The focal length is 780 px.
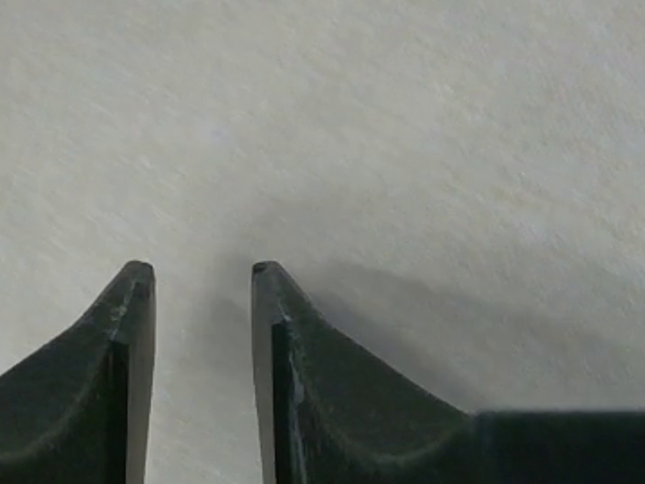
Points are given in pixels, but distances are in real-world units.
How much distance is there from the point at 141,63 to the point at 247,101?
0.089 ft

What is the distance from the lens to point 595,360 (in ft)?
0.485

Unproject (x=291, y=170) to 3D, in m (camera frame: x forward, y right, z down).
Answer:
(0.160, -0.007, -0.015)

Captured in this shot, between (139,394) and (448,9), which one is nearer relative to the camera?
(139,394)

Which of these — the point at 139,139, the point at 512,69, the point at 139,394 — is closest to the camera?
the point at 139,394

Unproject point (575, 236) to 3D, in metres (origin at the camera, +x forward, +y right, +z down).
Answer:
(0.146, 0.044, -0.001)

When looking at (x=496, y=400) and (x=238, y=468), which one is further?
(x=238, y=468)

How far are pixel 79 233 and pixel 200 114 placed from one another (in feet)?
0.140

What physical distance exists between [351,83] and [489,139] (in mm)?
28

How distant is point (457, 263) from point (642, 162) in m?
0.036

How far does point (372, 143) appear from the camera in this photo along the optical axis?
6.07 inches

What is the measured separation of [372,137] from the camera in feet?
0.506

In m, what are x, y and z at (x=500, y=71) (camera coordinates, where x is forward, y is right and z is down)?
(0.145, 0.031, -0.031)

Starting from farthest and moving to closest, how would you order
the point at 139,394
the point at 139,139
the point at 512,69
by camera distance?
the point at 139,139
the point at 512,69
the point at 139,394

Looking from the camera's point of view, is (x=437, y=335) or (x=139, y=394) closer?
(x=139, y=394)

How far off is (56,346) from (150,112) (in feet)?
0.272

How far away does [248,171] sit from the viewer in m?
0.163

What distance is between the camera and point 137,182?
17.3cm

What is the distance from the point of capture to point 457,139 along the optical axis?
0.149 m

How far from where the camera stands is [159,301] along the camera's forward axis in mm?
175

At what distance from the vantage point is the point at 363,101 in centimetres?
15.3

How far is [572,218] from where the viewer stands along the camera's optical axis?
145 millimetres

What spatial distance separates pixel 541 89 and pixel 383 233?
3.9cm
